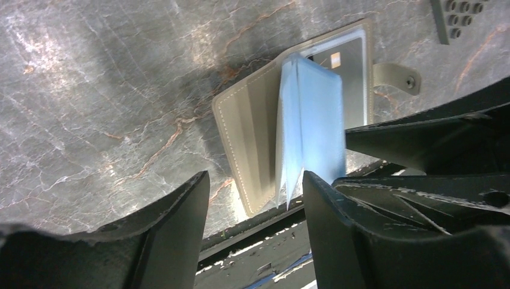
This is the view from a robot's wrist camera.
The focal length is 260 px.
9.6cm forward along the gripper axis — would that still leave it short of the tan cover at (245, 105)? no
Give the horizontal offset in the image from the fingertips to the tan cover at (245, 105). Use centimetres. left 0.8cm
